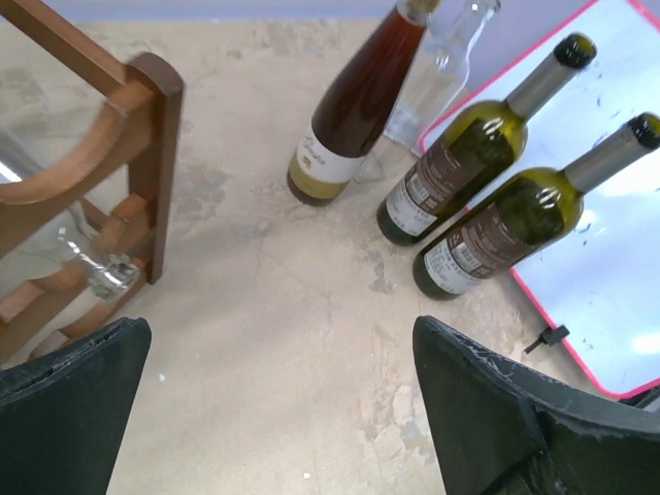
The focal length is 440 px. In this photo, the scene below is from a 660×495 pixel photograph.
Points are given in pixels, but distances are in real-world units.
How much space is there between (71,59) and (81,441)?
22.8 centimetres

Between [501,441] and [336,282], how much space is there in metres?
0.435

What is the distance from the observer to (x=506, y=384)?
0.089 meters

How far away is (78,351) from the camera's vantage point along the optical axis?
103 millimetres

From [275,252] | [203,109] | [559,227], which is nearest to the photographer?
[559,227]

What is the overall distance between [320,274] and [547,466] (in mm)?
448

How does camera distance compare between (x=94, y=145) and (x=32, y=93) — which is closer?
(x=94, y=145)

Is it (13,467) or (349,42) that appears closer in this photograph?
(13,467)

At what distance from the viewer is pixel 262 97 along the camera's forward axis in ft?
1.994

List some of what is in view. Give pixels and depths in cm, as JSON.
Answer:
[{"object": "green bottle", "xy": [518, 222], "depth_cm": 41.9}]

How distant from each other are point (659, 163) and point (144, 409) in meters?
0.615

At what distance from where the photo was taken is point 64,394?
0.092 m

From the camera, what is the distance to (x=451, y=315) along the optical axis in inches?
22.08

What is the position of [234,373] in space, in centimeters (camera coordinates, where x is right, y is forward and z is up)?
(-9.5, 43.1, -12.5)

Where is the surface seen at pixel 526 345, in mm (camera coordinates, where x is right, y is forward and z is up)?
(251, 583, -127)

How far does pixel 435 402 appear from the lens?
0.127m

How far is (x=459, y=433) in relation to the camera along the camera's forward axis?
10.9 cm

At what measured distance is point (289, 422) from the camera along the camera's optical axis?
16.96 inches
